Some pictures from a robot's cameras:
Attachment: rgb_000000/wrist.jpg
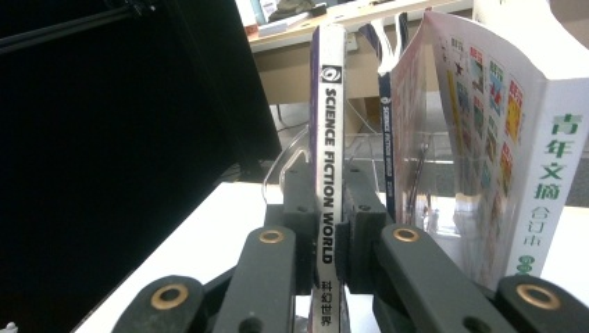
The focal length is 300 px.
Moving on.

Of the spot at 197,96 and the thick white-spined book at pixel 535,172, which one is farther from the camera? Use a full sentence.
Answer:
Between the thick white-spined book at pixel 535,172 and the spot at 197,96, the more distant from the lens is the spot at 197,96.
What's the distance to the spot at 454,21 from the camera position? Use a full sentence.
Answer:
The distance from the camera to the spot at 454,21 is 217 mm.
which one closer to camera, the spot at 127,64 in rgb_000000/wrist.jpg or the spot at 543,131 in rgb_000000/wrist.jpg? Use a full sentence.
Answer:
Between the spot at 127,64 in rgb_000000/wrist.jpg and the spot at 543,131 in rgb_000000/wrist.jpg, the one closer to the camera is the spot at 543,131 in rgb_000000/wrist.jpg.
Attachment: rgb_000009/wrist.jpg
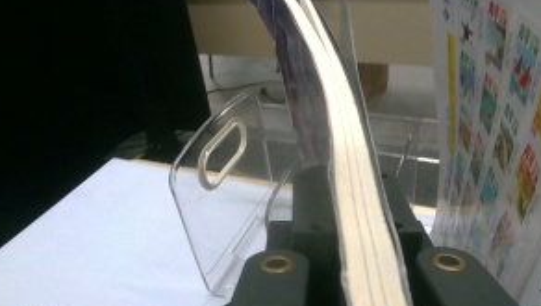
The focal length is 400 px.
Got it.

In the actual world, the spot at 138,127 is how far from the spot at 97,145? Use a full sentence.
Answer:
The straight-line distance between the spot at 138,127 and the spot at 97,145 is 193 mm.
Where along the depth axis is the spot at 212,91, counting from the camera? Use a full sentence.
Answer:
From the viewpoint of this photo, the spot at 212,91 is 2293 mm away.
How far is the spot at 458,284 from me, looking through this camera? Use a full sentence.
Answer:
The depth of the spot at 458,284 is 62 mm.
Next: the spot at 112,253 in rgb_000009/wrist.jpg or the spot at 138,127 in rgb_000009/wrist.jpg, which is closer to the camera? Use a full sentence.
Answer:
Out of the spot at 112,253 in rgb_000009/wrist.jpg and the spot at 138,127 in rgb_000009/wrist.jpg, closest to the camera is the spot at 112,253 in rgb_000009/wrist.jpg.
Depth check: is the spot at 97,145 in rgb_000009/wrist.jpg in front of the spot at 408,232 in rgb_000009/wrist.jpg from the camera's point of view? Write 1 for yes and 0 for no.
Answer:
0
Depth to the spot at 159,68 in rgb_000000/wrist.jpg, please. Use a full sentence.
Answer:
The spot at 159,68 in rgb_000000/wrist.jpg sits 1353 mm from the camera.
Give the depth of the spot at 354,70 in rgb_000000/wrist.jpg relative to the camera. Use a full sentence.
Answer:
From where the picture was taken, the spot at 354,70 in rgb_000000/wrist.jpg is about 1579 mm away.
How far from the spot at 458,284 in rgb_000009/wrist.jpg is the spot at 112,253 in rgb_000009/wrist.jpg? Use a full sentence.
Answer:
The straight-line distance between the spot at 112,253 in rgb_000009/wrist.jpg and the spot at 458,284 in rgb_000009/wrist.jpg is 438 mm.
